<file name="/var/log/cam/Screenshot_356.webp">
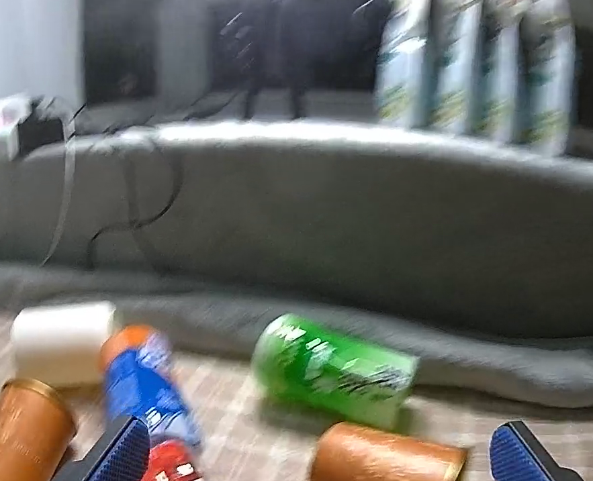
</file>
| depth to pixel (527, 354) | 31 cm |
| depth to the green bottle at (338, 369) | 29 cm |
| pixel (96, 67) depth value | 90 cm |
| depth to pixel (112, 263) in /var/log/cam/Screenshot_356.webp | 46 cm |
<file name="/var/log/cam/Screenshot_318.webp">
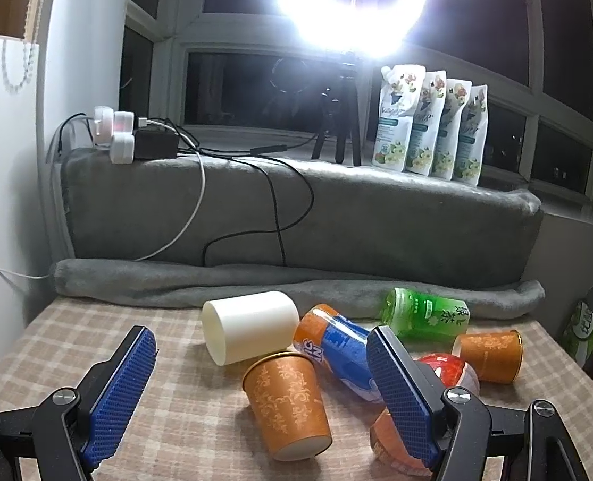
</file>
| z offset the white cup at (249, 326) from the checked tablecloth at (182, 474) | 13 cm |
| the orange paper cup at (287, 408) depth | 24 cm |
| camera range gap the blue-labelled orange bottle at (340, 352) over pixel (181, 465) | 11 cm |
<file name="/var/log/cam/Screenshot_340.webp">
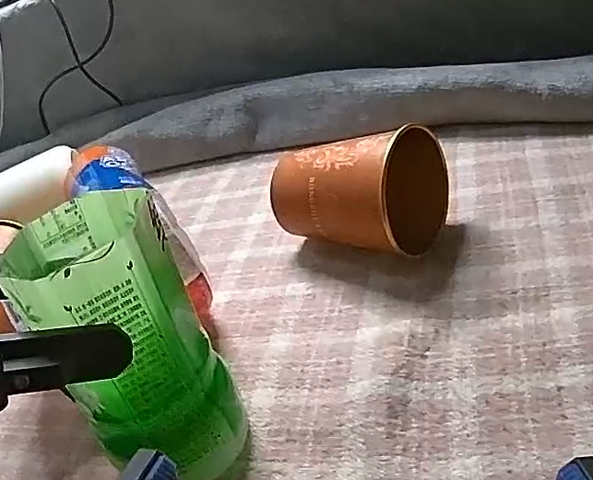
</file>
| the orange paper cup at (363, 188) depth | 29 cm |
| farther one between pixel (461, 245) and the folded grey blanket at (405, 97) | The folded grey blanket at (405, 97) |
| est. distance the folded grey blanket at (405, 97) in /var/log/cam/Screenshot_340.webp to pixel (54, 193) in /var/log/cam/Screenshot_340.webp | 29 cm |
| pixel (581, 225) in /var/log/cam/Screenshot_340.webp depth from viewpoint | 30 cm |
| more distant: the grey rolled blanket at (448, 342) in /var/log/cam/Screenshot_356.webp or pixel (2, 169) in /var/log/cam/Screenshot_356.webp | Pixel (2, 169) in /var/log/cam/Screenshot_356.webp |
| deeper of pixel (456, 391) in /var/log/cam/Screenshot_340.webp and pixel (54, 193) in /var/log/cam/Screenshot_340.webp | Pixel (54, 193) in /var/log/cam/Screenshot_340.webp |
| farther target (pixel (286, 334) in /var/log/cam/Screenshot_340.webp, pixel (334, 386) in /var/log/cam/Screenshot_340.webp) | Pixel (286, 334) in /var/log/cam/Screenshot_340.webp |
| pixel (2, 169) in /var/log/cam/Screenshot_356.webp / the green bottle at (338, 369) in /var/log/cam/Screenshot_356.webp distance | 51 cm |
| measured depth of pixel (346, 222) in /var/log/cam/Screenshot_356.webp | 36 cm |
